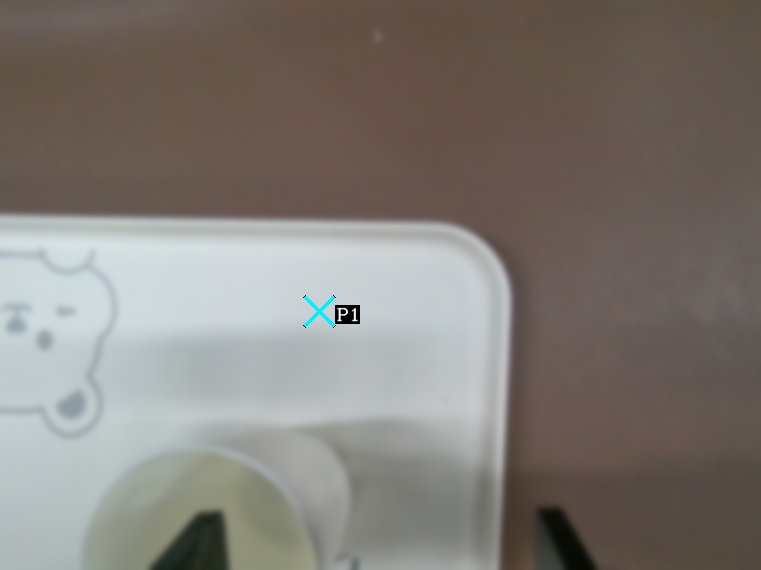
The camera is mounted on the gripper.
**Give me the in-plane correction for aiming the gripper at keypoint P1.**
Shift it 3.2 cm left and 5.8 cm up.

